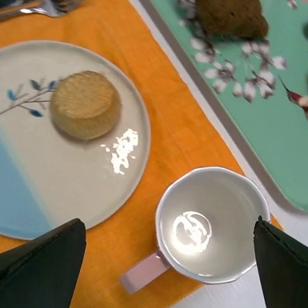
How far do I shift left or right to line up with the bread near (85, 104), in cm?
9 left
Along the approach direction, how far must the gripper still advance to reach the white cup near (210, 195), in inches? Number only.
3
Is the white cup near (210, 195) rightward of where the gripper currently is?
yes
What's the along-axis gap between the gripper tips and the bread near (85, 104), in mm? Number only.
164
